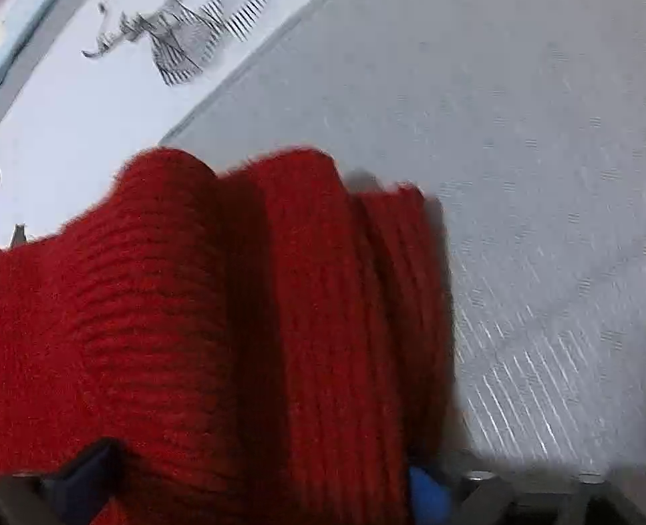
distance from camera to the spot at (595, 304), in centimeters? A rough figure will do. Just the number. 16
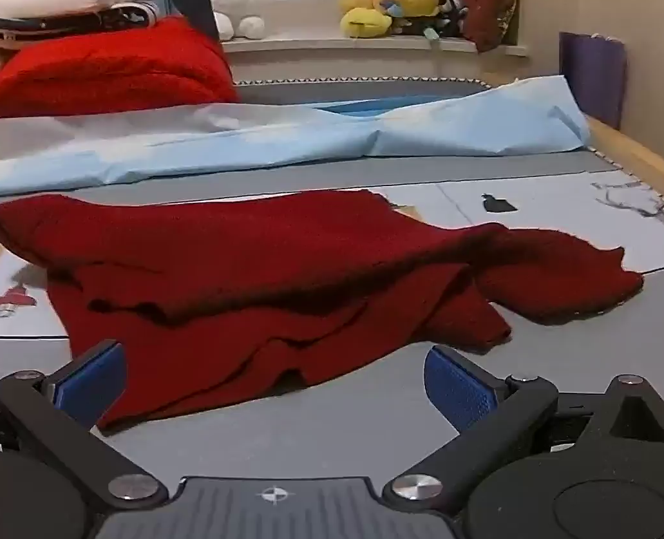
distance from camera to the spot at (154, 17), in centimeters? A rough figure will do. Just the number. 96
